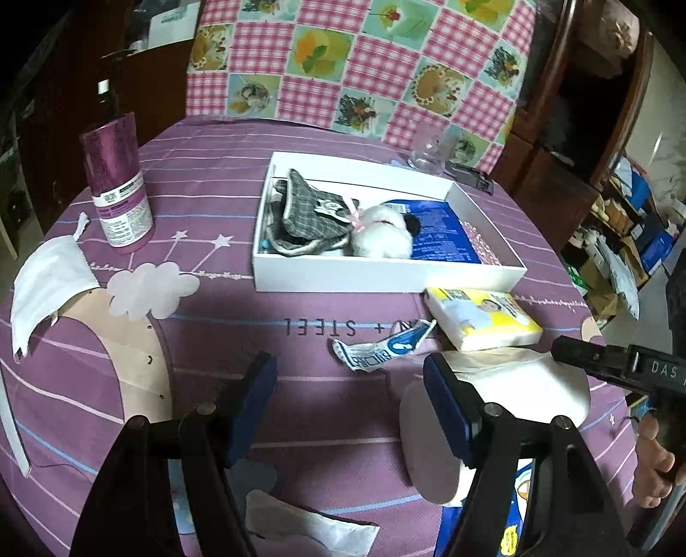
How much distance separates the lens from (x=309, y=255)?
0.181m

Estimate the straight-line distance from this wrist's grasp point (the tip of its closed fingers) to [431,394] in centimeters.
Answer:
4.7

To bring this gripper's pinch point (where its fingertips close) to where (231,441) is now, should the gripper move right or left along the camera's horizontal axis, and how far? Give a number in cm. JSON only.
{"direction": "left", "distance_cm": 3.5}

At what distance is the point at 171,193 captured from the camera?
10.33 inches

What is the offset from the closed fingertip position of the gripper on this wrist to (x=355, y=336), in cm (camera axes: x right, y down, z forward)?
(0.5, 0.1, 5.9)

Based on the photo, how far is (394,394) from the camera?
16.5 cm

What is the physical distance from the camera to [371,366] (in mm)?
169

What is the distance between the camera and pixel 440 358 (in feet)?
0.353

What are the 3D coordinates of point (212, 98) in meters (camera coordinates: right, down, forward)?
(-0.304, -0.422, 0.414)

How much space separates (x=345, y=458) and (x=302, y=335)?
0.291 feet

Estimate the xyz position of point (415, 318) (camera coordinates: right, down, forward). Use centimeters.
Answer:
(5.5, 2.6, 21.3)

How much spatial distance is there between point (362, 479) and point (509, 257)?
265mm

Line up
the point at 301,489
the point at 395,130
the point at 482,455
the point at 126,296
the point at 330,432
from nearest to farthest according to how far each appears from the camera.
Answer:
the point at 482,455 < the point at 301,489 < the point at 330,432 < the point at 126,296 < the point at 395,130

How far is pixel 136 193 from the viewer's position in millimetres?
166

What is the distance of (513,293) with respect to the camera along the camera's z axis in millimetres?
270

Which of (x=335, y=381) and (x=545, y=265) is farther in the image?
(x=545, y=265)

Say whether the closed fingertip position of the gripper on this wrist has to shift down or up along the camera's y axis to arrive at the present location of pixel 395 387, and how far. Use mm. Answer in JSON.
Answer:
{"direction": "down", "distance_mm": 34}

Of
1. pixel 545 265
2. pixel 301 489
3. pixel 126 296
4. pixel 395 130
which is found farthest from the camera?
pixel 395 130

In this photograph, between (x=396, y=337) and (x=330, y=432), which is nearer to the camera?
(x=330, y=432)

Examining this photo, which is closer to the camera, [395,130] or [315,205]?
[315,205]

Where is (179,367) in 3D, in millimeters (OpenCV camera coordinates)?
(-112, 53, 142)

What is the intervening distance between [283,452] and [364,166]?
33.0 centimetres

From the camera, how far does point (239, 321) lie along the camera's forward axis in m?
0.176

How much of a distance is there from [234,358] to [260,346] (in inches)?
0.78

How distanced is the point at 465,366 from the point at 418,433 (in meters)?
0.048

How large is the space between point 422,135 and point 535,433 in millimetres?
475

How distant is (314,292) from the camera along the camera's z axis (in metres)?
0.208
